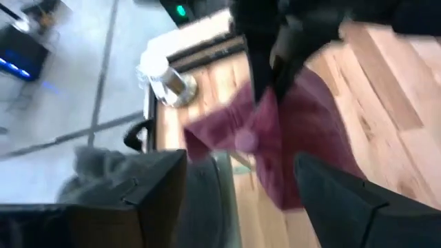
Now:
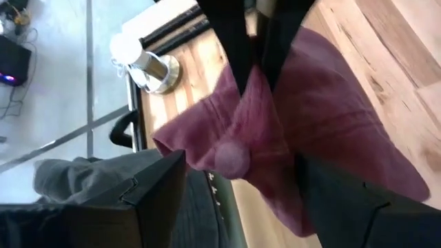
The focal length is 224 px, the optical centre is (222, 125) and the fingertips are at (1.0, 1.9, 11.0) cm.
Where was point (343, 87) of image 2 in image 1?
[327, 115]
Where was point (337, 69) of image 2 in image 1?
[325, 103]
